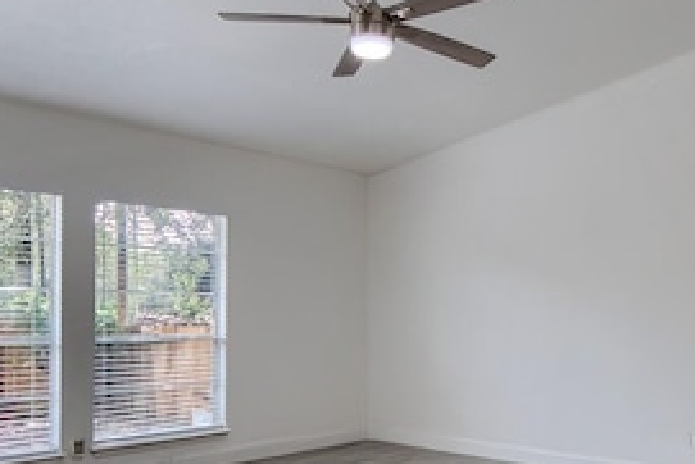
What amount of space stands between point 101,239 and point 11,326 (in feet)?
2.98

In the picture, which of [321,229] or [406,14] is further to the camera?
[321,229]

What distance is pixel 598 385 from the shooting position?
5.64m

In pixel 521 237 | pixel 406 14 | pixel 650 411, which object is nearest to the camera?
pixel 406 14

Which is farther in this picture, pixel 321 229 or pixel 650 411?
pixel 321 229

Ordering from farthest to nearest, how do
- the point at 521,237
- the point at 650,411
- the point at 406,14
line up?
the point at 521,237, the point at 650,411, the point at 406,14

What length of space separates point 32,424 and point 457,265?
3.69 meters

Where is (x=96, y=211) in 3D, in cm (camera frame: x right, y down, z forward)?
(-184, -12, 577)

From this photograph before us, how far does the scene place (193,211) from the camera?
635 centimetres

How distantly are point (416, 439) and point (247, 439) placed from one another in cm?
163

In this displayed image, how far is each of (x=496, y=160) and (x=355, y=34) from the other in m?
3.74

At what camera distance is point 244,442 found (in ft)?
21.2

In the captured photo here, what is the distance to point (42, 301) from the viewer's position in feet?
17.9

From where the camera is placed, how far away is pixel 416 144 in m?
6.85

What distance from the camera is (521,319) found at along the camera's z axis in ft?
20.4

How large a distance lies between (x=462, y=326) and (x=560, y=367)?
3.49ft

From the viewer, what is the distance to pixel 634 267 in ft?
18.2

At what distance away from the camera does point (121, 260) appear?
5.92m

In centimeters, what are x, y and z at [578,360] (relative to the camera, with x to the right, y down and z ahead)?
(188, 105, 579)

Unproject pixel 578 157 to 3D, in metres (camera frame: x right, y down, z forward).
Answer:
(1.89, -0.59, 5.97)

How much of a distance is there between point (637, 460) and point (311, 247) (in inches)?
137

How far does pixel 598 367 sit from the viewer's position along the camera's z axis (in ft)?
18.5
